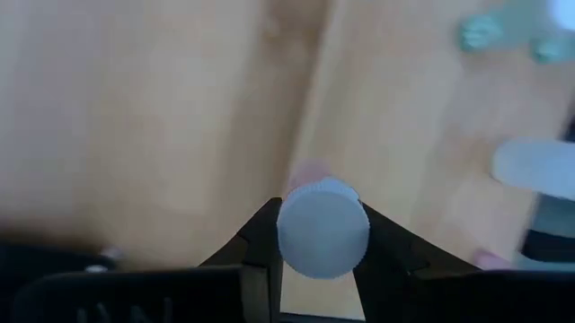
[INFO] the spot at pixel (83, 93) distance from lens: 19.6 centimetres
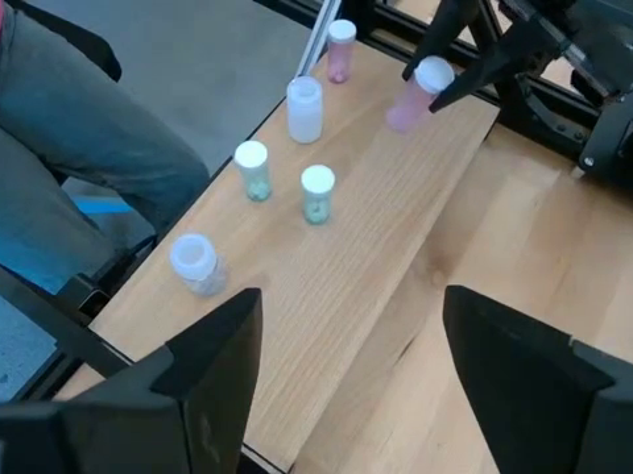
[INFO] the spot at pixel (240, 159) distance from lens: 34.5 centimetres
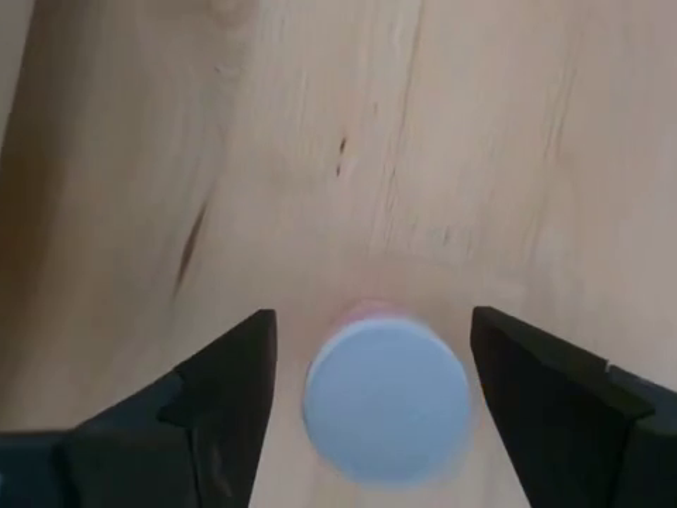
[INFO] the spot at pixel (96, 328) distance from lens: 13.6 centimetres
